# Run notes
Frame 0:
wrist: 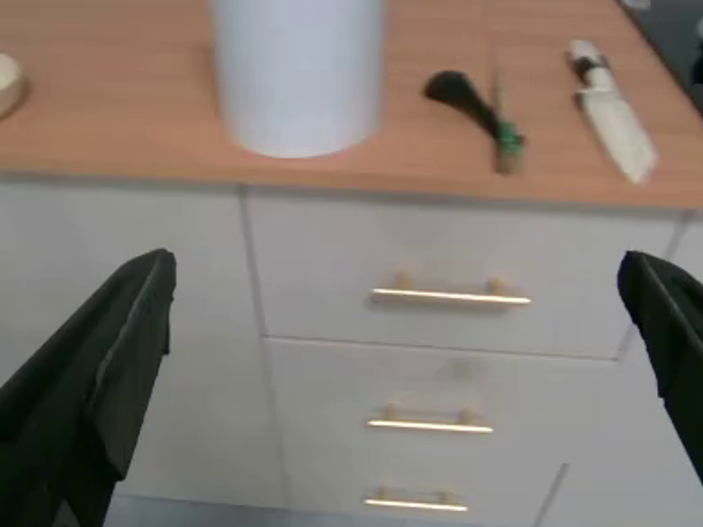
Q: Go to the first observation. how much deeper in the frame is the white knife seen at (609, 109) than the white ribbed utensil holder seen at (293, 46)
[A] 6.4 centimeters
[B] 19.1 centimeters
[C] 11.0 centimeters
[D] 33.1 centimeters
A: [C]
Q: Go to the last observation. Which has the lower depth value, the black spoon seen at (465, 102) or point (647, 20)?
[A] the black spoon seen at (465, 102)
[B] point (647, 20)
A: [A]
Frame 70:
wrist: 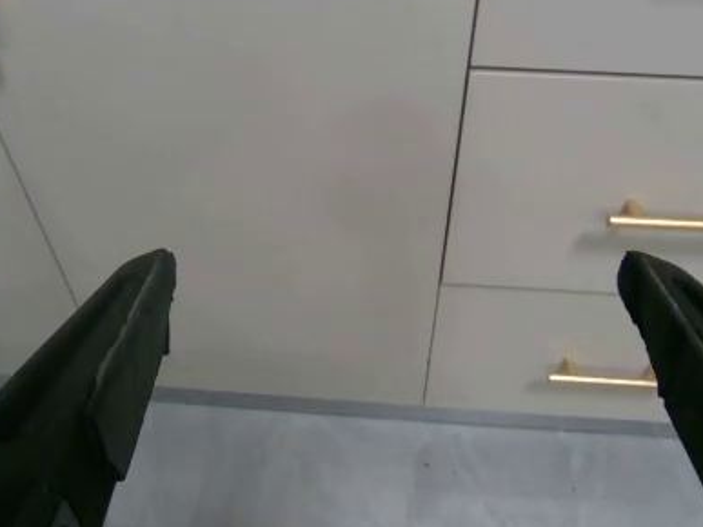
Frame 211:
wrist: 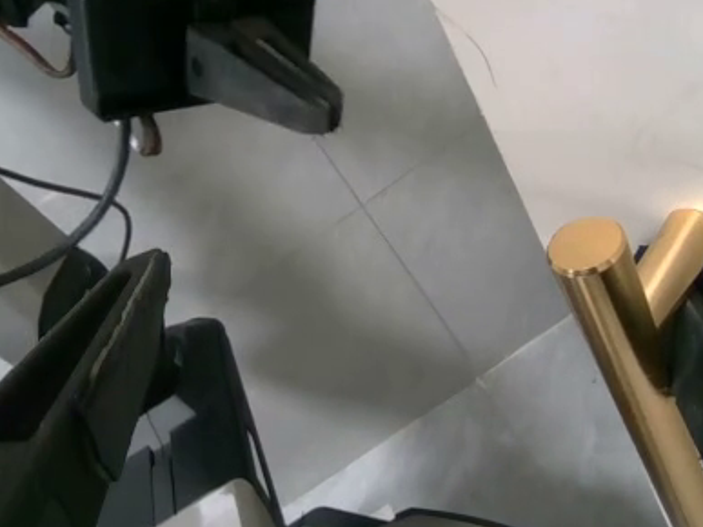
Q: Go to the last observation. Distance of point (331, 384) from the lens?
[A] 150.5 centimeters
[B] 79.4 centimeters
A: [B]
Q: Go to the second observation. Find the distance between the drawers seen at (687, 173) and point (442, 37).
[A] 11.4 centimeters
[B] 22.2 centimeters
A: [B]
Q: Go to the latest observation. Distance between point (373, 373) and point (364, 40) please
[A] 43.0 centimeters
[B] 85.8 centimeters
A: [A]
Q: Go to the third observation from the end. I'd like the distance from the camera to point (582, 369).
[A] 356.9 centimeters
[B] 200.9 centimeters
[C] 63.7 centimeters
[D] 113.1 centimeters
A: [C]
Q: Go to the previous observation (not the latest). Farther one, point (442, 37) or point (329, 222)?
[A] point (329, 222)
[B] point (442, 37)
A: [A]
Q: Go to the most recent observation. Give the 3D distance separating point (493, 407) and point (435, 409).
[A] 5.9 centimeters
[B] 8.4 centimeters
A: [B]
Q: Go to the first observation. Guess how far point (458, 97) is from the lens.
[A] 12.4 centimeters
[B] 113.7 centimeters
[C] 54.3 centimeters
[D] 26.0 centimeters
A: [C]
